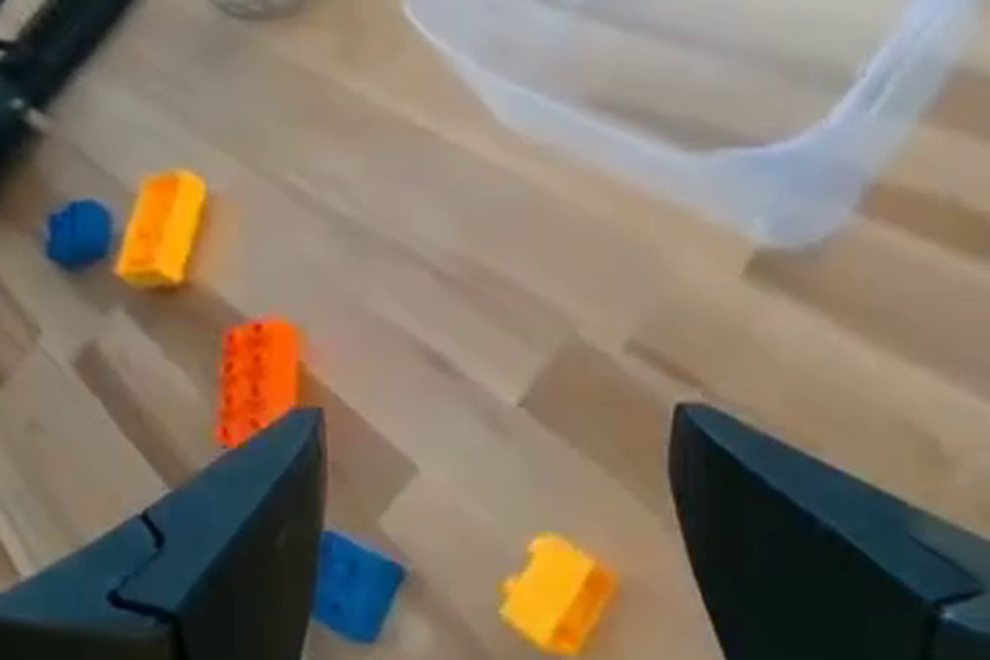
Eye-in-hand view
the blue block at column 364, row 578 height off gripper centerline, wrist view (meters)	down by 0.16
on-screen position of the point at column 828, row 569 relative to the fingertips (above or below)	below
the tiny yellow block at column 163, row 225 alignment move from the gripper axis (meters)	left by 0.16, down by 0.07
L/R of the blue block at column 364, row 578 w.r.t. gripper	left
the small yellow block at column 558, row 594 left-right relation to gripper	right
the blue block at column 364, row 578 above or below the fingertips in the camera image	below
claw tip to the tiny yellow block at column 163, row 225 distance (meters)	0.40
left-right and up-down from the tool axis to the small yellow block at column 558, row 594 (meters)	right by 0.03, down by 0.13
